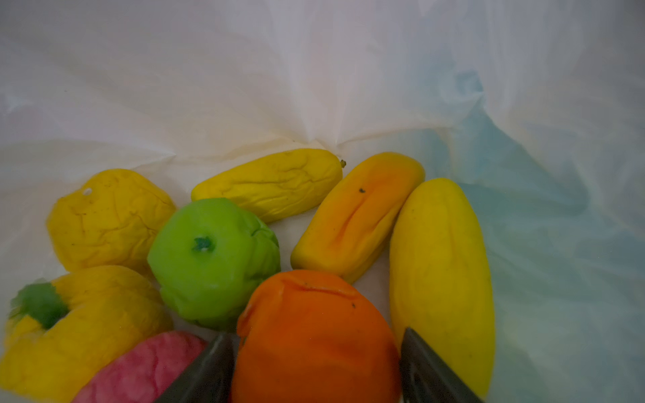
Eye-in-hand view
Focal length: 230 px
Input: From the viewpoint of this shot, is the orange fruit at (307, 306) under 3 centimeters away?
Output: Nope
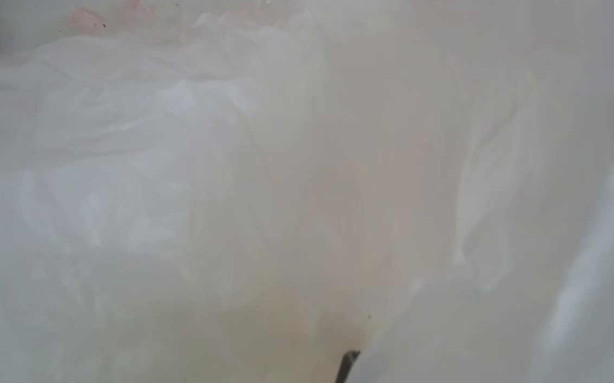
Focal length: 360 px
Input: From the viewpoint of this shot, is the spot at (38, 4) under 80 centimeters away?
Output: Yep
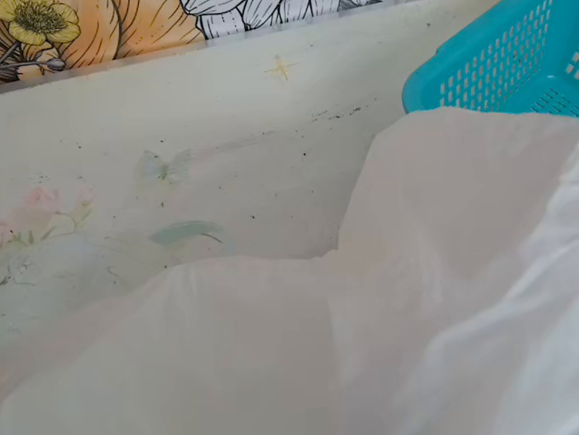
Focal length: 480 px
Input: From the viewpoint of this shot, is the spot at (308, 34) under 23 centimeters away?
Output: Nope
